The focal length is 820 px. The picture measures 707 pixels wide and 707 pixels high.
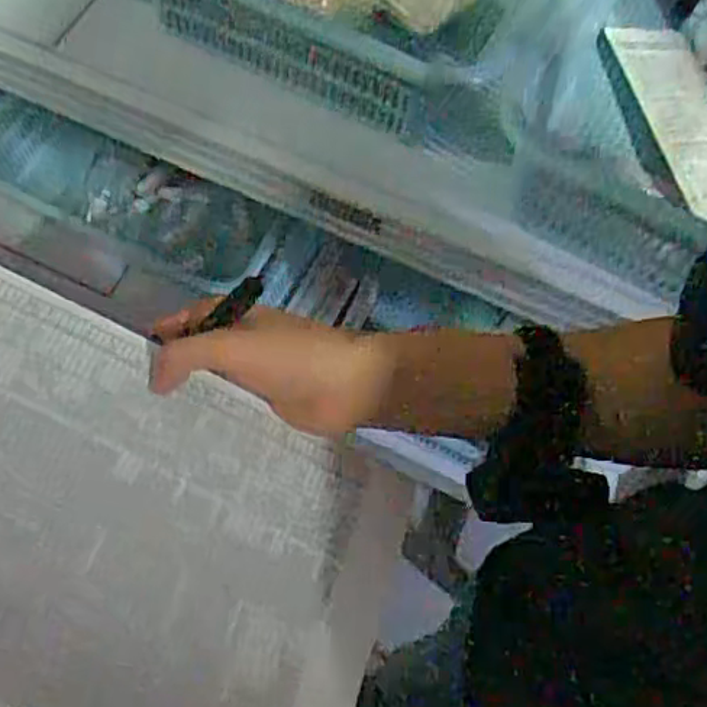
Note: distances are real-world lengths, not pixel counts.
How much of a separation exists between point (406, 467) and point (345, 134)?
271mm

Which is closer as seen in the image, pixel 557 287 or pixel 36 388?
pixel 36 388

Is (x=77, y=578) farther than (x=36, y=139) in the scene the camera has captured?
No

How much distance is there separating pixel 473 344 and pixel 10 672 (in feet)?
0.946

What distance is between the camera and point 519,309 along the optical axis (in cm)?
64.3

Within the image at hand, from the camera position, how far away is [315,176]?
1.974ft

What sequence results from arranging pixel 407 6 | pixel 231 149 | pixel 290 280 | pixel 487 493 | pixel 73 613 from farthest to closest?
pixel 290 280 > pixel 407 6 > pixel 231 149 > pixel 487 493 > pixel 73 613

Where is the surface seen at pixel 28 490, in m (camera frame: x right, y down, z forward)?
(-0.174, 0.073, 0.429)

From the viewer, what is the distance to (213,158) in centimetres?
61.5

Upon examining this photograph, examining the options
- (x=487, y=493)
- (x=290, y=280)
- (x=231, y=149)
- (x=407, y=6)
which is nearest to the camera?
(x=487, y=493)

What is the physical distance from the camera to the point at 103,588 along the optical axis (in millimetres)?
428

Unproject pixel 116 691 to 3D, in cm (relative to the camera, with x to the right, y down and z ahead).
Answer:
(-11.7, 16.5, 40.9)

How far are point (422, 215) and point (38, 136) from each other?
573mm

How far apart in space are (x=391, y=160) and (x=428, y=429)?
237mm

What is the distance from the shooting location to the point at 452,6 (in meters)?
0.693

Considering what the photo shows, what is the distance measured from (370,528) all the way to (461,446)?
0.222 ft

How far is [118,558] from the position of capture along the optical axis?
43.5 cm

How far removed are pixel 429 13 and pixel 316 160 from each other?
18.2 cm

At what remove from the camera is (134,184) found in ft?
3.230

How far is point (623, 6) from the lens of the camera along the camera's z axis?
0.663m

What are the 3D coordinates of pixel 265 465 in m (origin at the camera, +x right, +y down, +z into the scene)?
(-0.051, 0.063, 0.468)

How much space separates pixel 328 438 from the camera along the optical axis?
1.568ft

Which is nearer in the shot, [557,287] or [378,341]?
[378,341]
